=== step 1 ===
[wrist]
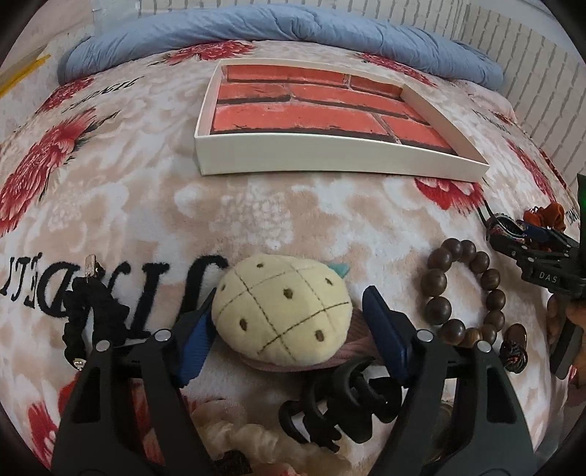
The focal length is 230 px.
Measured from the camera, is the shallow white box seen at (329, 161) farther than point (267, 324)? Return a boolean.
True
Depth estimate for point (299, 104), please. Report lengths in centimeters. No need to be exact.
24
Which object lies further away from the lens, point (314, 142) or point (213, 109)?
point (213, 109)
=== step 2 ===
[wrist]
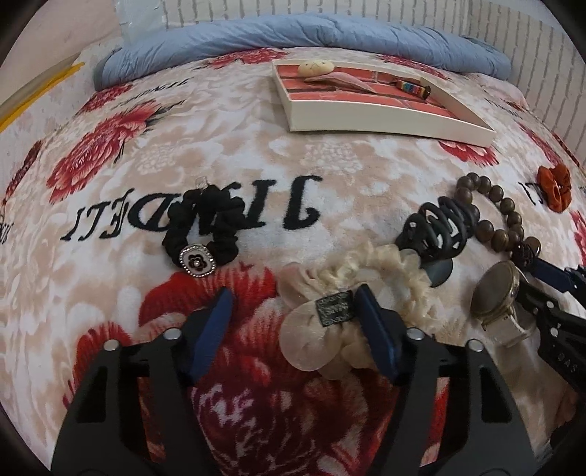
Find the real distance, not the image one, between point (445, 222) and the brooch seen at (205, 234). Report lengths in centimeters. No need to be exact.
15
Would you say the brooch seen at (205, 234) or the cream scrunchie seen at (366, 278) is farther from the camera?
brooch
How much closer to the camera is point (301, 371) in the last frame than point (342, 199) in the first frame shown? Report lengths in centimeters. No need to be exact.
7
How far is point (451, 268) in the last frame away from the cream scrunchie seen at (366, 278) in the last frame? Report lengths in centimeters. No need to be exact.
7
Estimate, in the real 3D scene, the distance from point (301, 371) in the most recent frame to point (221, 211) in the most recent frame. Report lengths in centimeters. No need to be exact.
10
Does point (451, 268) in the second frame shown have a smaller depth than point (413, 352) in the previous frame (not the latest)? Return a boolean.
False
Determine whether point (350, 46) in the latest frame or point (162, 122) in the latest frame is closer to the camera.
point (162, 122) in the latest frame
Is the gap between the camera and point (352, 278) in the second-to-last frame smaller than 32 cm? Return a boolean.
True
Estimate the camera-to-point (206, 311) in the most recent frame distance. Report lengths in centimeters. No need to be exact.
9
